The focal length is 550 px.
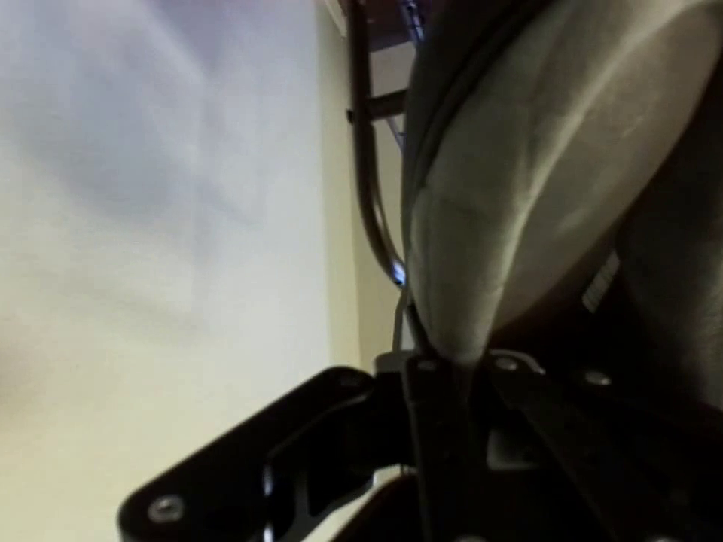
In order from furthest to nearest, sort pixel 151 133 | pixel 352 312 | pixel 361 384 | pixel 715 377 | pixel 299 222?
pixel 352 312 → pixel 299 222 → pixel 151 133 → pixel 715 377 → pixel 361 384

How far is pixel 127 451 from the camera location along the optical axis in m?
0.554

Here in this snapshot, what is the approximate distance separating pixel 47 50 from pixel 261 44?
0.555 m

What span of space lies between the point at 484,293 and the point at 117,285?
53.4 cm

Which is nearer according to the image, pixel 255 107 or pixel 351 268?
pixel 255 107

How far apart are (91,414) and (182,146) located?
1.238 ft

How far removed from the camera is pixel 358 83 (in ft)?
0.995

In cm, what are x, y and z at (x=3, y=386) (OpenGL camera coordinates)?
(-29.4, -9.5, -44.1)

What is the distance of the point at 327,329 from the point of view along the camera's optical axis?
1160mm

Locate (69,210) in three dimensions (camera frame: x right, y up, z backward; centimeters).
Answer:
(-28.7, 6.0, -53.1)

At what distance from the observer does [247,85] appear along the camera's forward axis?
0.954 m

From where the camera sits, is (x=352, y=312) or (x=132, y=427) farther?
(x=352, y=312)

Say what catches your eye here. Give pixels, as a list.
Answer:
- slipper [478, 219]

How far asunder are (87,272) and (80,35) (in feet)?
0.851

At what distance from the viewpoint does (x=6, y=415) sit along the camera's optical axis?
0.440 meters

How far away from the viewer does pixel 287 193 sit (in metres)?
1.060

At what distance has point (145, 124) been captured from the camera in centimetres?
66.6

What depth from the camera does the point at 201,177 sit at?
0.773 meters
